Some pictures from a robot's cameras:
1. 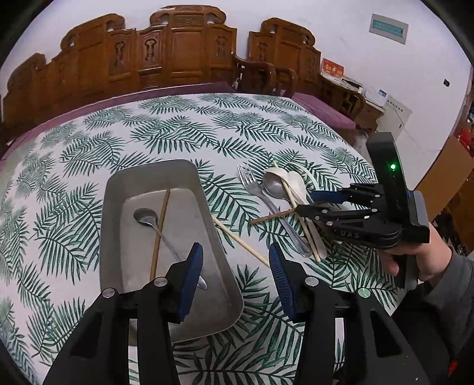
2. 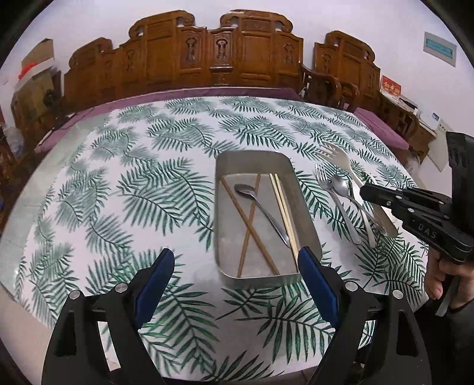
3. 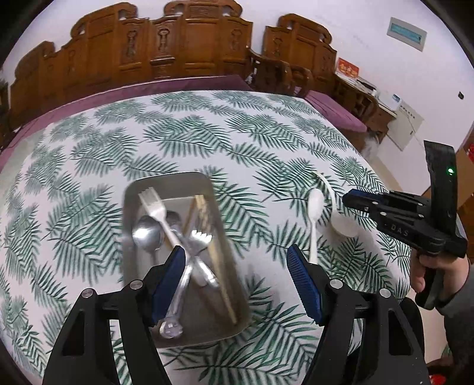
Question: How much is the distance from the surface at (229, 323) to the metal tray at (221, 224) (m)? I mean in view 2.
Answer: Approx. 0.141 metres.

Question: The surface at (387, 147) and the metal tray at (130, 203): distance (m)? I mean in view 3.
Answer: Approx. 2.049 metres.

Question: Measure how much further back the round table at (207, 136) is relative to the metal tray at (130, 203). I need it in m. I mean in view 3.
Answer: Approx. 0.172 metres.

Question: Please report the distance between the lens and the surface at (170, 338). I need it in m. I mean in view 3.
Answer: Approx. 0.159 metres.

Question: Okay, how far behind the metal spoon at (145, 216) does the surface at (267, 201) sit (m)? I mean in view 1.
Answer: Approx. 0.046 metres.

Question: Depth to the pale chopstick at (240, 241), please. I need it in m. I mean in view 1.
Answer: Approx. 0.226 metres.

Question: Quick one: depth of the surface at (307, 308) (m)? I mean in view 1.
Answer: Approx. 0.064 metres.

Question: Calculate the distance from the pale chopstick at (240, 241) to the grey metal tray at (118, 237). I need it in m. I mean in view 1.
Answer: Approx. 0.160 metres.

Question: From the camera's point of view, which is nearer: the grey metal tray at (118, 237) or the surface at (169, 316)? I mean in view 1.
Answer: The surface at (169, 316).

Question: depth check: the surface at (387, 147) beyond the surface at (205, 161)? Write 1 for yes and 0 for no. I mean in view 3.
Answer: 1

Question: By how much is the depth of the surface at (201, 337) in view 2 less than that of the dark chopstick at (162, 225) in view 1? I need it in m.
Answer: 0.057 metres.

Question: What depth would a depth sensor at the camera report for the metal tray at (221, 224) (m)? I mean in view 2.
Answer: Approx. 0.267 metres.

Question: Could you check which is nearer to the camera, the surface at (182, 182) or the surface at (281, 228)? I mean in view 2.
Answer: The surface at (281, 228).

